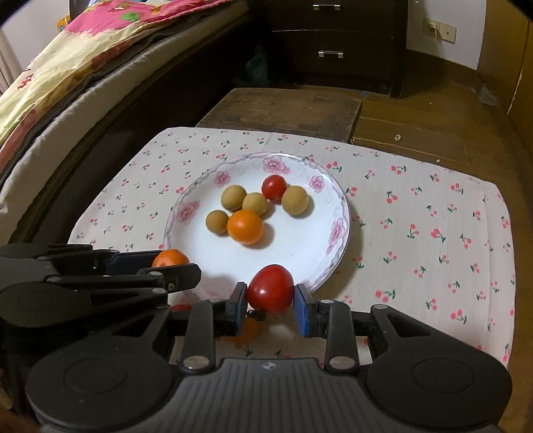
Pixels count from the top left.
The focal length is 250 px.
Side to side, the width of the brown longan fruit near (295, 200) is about one inch.
